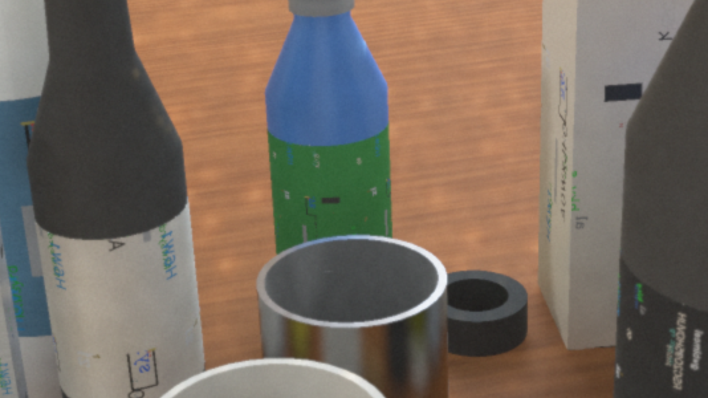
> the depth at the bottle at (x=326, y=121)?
573 millimetres
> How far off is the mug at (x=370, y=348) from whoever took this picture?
462 millimetres
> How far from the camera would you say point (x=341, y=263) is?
525 millimetres
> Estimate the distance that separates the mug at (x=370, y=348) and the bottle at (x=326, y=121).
143 millimetres
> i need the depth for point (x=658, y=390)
363 millimetres
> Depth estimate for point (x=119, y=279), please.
479 millimetres
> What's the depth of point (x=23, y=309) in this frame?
551 millimetres
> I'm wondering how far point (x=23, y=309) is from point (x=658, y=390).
295 millimetres
